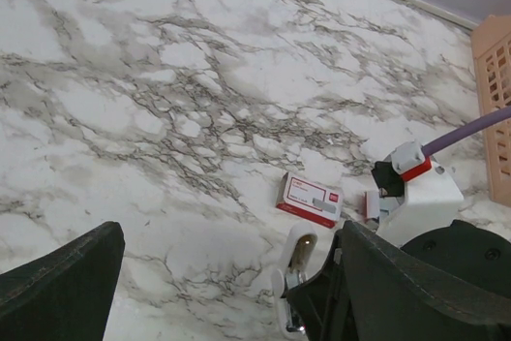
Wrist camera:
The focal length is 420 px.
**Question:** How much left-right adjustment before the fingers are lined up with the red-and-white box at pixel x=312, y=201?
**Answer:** 0.074m right

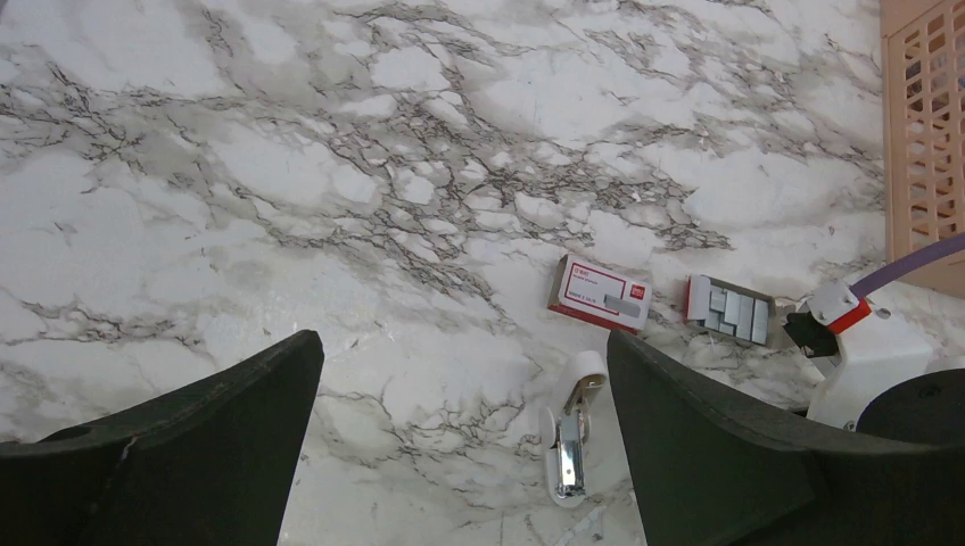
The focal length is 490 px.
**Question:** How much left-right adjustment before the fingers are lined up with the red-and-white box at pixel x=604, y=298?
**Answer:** 0.091m right

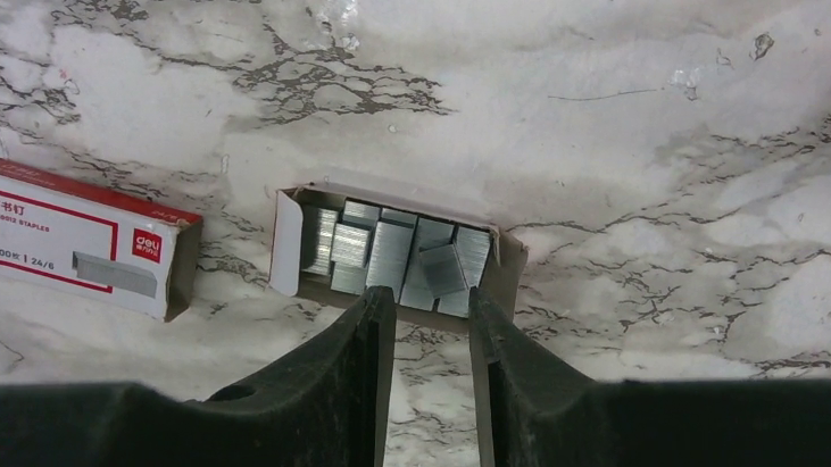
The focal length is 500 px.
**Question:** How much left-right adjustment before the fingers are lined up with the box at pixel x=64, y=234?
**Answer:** 0.119m left

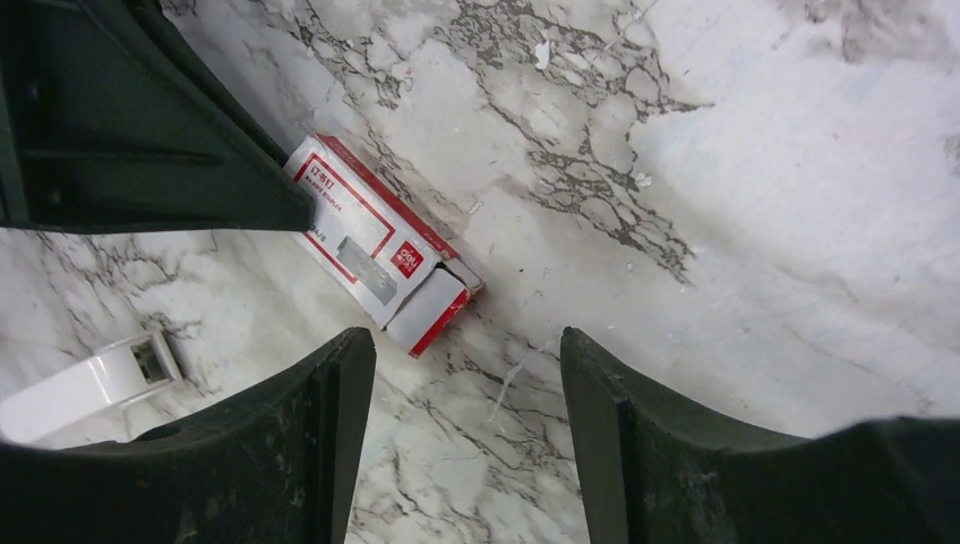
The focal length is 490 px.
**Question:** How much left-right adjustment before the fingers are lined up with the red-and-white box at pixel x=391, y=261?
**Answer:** 0.028m left

